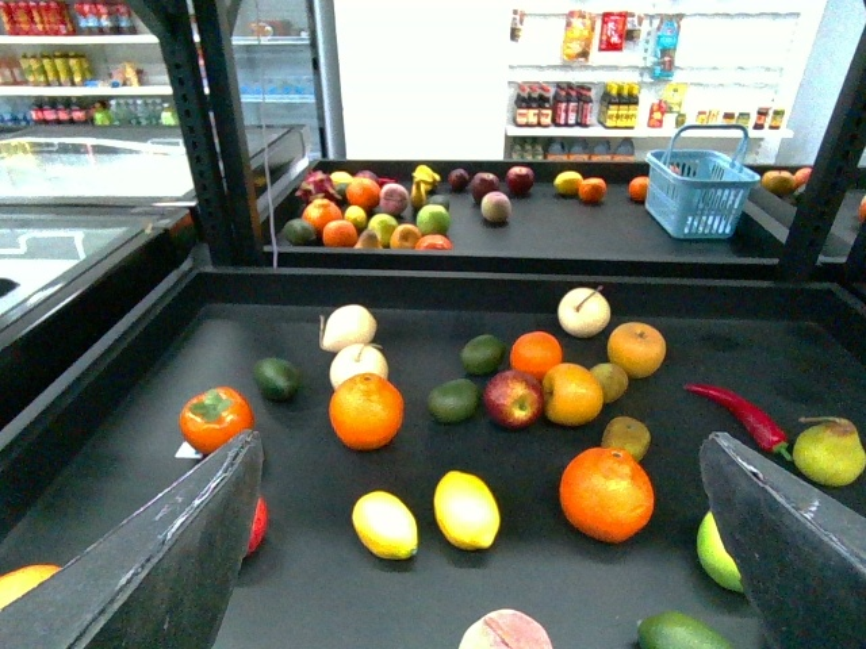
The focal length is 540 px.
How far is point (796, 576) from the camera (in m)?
0.077
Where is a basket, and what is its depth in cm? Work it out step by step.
Position in the image: (696, 202)
Opposite edges: (650, 181), (758, 181)
Span in the image = 758 - 650 = 108 px
Physical span ≈ 31.0 cm
Depth = focal length * physical span / span in the image = 540 * 31.0 / 108 = 155.0 cm
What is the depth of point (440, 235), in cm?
129.2
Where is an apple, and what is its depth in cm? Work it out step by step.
Position in the image: (512, 392)
Opposite edges: (483, 399), (543, 399)
Span in the image = 543 - 483 = 60 px
Physical span ≈ 8.2 cm
Depth = focal length * physical span / span in the image = 540 * 8.2 / 60 = 73.8 cm
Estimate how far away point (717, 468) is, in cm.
9.5
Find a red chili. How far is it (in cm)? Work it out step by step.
Position in the image: (765, 431)
Opposite edges: (704, 384), (787, 449)
Span in the image = sqrt((787 - 704)^2 + (449 - 384)^2) = 105 px
Physical span ≈ 14.7 cm
Depth = focal length * physical span / span in the image = 540 * 14.7 / 105 = 75.6 cm
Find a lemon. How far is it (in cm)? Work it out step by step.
Position in the image: (386, 527)
Opposite edges: (384, 491), (384, 559)
Span in the image = 559 - 491 = 68 px
Physical span ≈ 7.0 cm
Depth = focal length * physical span / span in the image = 540 * 7.0 / 68 = 55.6 cm
